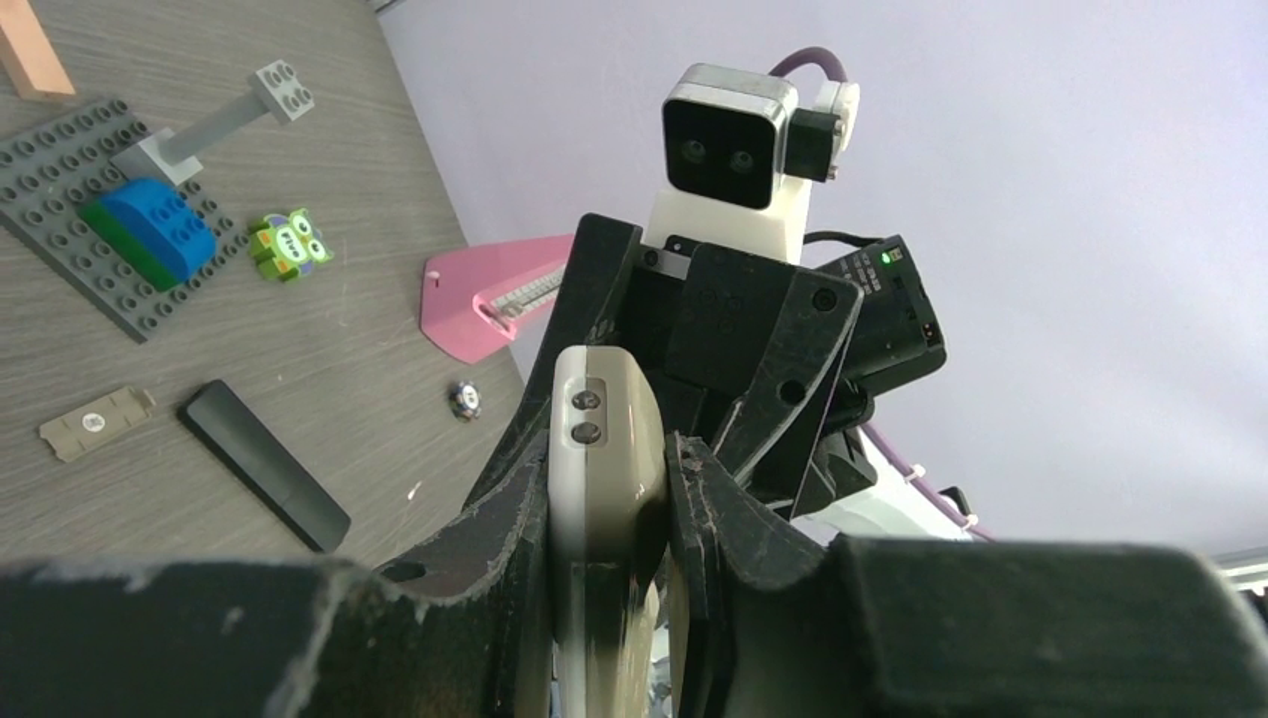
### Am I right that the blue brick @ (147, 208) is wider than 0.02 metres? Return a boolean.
true

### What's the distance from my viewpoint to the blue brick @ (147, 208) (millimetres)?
395 millimetres

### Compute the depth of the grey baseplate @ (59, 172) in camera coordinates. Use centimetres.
38.8 centimetres

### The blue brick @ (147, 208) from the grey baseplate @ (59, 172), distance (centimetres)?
5.3 centimetres

